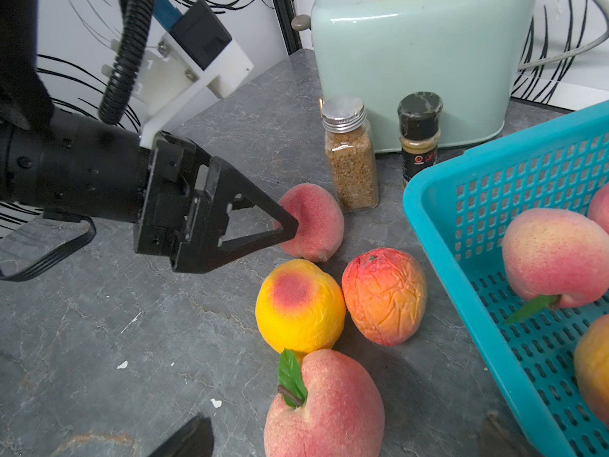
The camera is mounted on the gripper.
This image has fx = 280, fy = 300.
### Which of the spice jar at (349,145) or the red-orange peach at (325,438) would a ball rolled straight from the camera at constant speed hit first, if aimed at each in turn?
the red-orange peach

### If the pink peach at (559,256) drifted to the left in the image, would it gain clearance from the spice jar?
no

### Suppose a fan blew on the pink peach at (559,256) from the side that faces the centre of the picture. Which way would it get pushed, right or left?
right

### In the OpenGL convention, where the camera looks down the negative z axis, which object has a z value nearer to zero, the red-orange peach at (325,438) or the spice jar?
the red-orange peach

